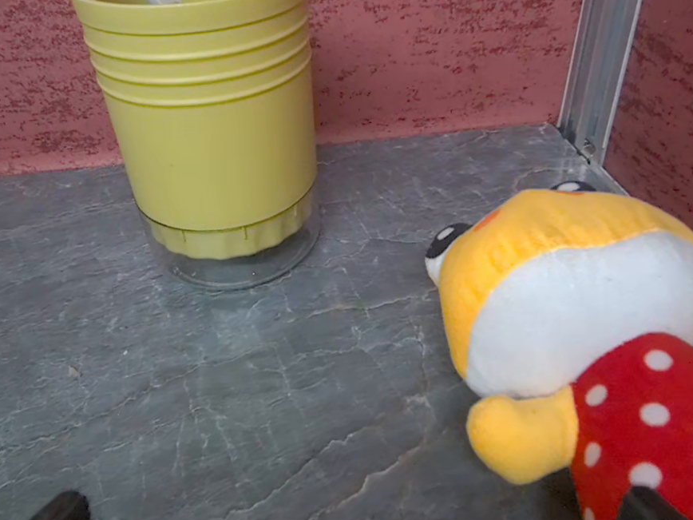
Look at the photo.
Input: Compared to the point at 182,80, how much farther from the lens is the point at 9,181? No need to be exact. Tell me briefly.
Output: The point at 9,181 sits deeper in the scene than the point at 182,80, by 19 centimeters.
